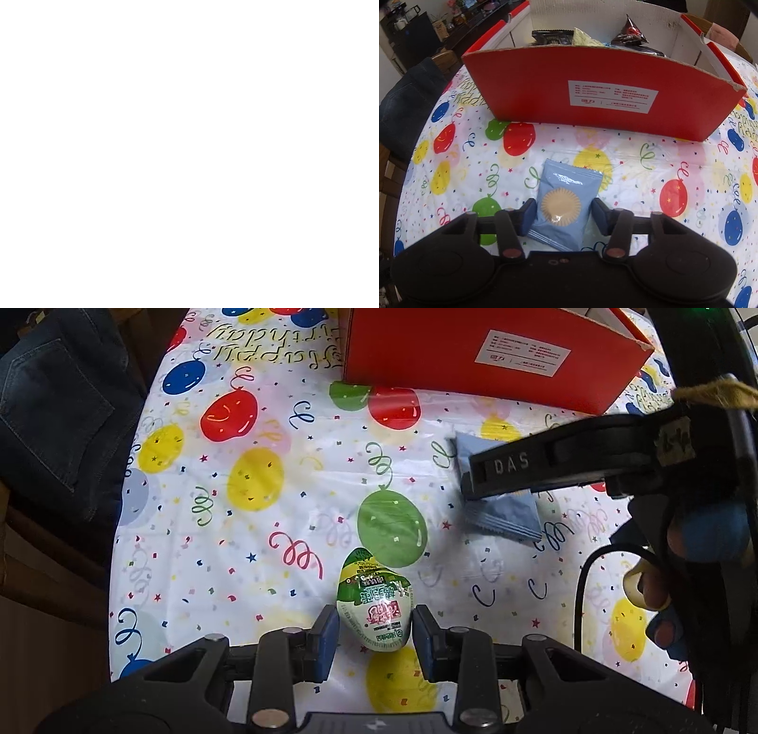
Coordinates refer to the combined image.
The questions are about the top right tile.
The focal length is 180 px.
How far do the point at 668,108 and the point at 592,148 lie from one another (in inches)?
3.66

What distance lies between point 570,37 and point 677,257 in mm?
240

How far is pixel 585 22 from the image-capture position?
0.244 metres

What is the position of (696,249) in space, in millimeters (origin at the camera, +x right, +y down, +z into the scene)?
(52, 34, 49)

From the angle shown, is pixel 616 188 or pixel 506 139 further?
pixel 506 139

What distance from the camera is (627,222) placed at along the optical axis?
0.267ft

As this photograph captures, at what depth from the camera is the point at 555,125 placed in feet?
0.679

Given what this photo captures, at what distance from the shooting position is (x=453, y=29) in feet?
5.228

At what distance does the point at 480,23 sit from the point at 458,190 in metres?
3.264

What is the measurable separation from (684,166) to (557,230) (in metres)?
0.159

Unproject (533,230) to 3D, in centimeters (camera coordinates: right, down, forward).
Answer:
(-2.7, 5.8, 13.9)

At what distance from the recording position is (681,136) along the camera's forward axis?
18.3cm

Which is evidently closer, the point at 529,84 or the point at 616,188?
the point at 529,84

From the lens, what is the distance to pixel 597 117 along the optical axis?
18.4 centimetres

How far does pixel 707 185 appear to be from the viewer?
0.160 metres

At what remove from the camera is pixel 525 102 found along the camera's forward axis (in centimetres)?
17.9

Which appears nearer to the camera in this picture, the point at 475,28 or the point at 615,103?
the point at 615,103
